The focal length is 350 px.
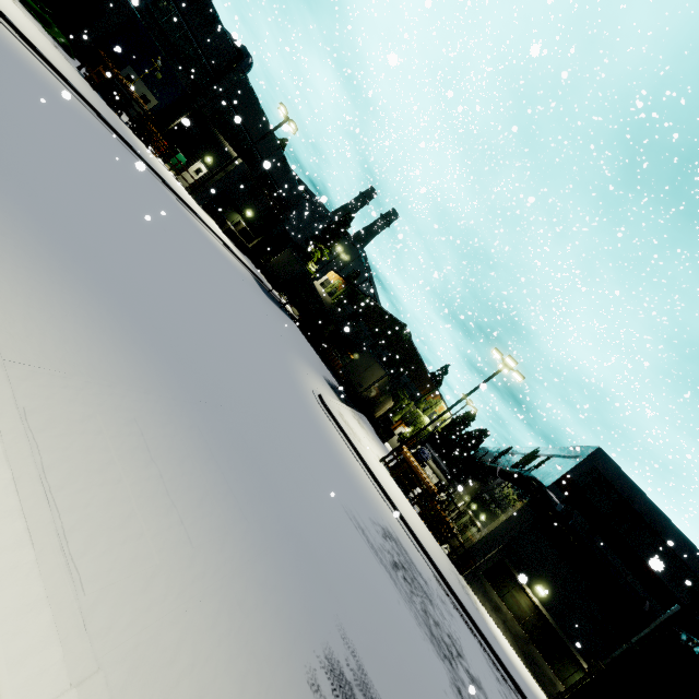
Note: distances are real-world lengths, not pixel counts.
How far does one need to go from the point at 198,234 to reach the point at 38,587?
2077 cm

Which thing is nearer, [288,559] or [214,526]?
[214,526]

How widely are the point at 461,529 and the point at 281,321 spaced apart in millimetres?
20775

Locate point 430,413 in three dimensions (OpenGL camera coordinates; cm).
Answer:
(931, -731, -3997)

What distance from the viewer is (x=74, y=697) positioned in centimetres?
211

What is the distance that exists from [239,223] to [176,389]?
2906 centimetres

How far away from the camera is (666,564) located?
18.6 meters

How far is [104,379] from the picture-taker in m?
4.75

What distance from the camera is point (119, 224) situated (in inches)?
373

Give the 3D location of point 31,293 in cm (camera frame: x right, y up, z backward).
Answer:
(-419, 74, -460)

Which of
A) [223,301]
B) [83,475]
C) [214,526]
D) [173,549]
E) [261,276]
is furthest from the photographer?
[261,276]

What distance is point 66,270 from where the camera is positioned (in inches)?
225

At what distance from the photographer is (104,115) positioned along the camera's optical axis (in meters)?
17.4

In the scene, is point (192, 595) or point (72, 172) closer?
point (192, 595)

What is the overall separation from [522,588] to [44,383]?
24.4 meters

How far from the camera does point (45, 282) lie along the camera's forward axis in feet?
16.5

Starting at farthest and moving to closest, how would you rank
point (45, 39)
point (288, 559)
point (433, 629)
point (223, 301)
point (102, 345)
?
point (45, 39) > point (223, 301) > point (433, 629) > point (288, 559) > point (102, 345)

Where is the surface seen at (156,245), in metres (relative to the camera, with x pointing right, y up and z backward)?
(-6.22, 3.36, -11.27)

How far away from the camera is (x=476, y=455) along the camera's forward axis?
57656mm

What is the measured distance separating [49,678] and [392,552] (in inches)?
436

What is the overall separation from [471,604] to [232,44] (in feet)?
135

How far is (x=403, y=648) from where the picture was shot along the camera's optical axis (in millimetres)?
7371

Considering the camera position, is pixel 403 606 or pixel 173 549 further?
pixel 403 606
